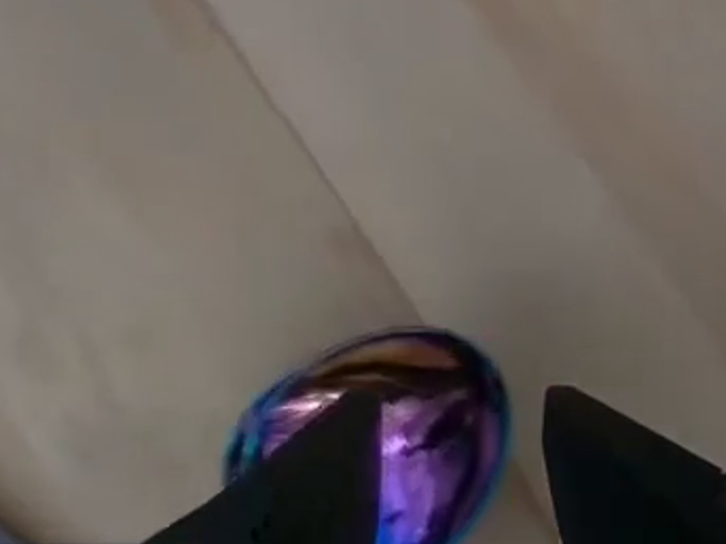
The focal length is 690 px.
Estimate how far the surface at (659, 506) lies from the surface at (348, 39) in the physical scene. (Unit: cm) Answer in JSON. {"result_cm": 12.2}
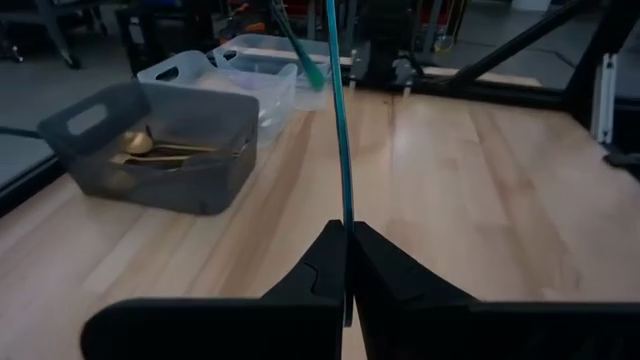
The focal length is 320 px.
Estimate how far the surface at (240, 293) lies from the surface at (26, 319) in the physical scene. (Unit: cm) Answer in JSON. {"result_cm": 15.9}
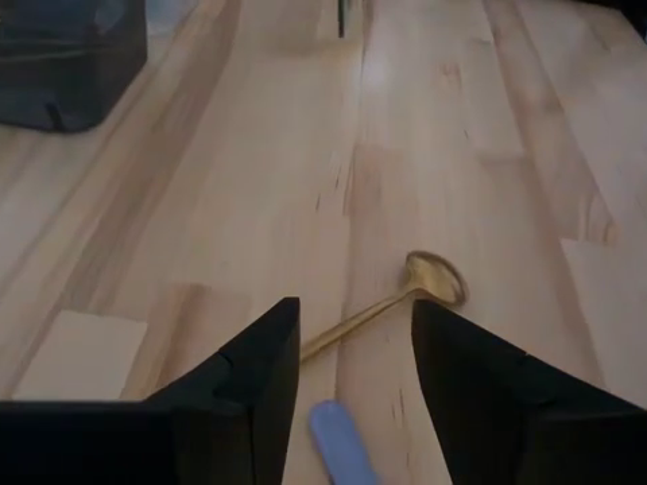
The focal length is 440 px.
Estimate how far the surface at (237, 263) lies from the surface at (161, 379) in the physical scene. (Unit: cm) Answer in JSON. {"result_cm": 7.2}
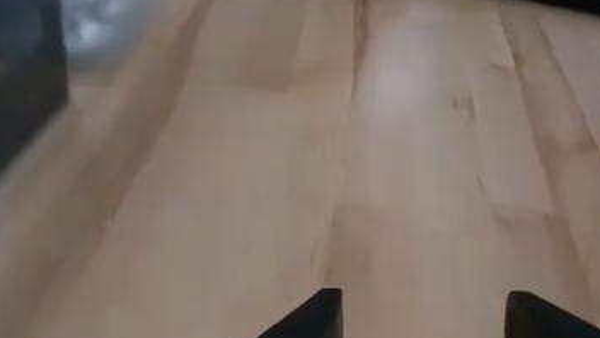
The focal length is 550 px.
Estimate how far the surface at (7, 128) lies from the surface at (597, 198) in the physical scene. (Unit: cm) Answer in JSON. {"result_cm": 34.4}
